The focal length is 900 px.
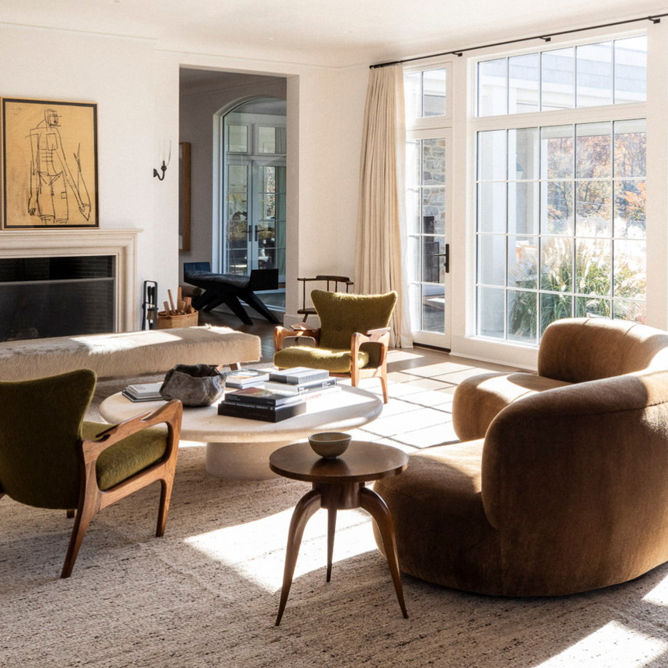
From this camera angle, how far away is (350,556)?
3634mm

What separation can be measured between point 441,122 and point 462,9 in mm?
1448

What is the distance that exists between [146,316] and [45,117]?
6.32ft

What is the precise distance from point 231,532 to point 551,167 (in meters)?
4.91

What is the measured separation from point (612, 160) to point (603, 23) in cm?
105

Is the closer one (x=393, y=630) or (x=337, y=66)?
(x=393, y=630)

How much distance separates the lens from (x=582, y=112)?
23.9ft

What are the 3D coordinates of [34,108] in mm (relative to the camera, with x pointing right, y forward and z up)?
(-2496, 7525, 1882)

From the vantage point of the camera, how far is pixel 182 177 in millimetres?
12794

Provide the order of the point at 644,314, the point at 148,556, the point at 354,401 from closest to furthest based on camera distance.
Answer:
the point at 148,556, the point at 354,401, the point at 644,314

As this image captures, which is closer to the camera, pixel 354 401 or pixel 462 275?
pixel 354 401

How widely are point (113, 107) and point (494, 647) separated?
641cm

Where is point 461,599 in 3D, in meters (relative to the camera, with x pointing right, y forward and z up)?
(0.45, 3.19, -0.94)

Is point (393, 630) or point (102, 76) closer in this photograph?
point (393, 630)

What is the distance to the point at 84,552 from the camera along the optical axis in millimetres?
3667

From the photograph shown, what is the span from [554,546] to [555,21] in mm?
5505

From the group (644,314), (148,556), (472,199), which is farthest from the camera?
(472,199)

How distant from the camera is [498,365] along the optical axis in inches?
319

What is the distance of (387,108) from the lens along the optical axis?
889 centimetres

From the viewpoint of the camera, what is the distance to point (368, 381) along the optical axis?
7321 mm

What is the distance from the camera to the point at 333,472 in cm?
300

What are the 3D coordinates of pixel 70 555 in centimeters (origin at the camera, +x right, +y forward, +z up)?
(-99, 340, -84)

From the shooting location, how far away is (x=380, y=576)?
3412mm
